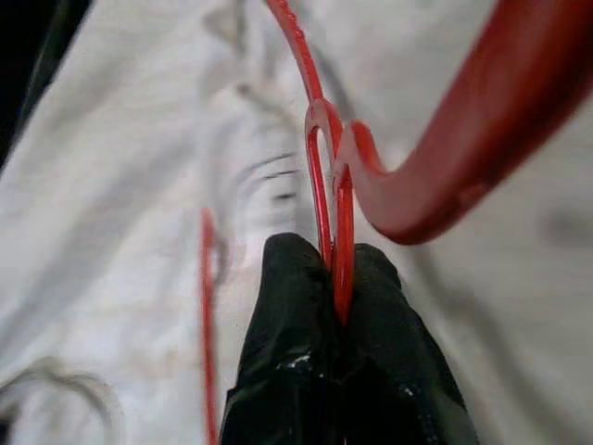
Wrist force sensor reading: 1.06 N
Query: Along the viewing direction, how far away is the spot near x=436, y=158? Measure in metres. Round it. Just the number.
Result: 0.06
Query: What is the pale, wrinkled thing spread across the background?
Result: It looks like a piece of whitish cloth.
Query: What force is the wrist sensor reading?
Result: The wrist force sensor reads 1.06 N.
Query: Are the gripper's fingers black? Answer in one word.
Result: Yes
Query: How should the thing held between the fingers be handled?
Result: Grip it gently and avoid bending its thin parts, as they could snap.
